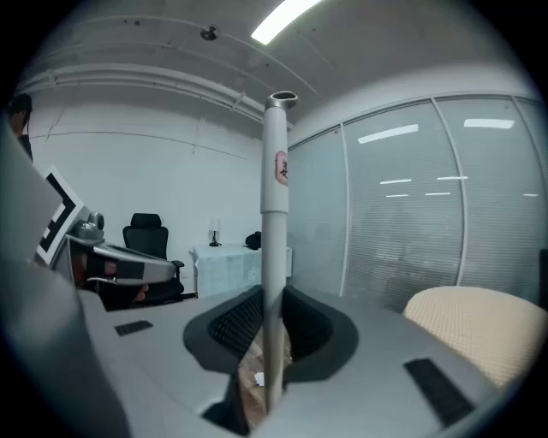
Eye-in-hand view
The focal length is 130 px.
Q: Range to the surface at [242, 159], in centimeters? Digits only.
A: 193.2
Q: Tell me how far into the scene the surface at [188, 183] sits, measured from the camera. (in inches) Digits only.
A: 57.5
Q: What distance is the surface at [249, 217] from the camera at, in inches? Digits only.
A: 79.0
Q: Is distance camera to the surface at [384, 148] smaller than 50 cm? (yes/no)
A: no
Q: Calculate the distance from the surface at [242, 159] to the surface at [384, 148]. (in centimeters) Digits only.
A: 189.6
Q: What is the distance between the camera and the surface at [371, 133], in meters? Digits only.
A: 1.026
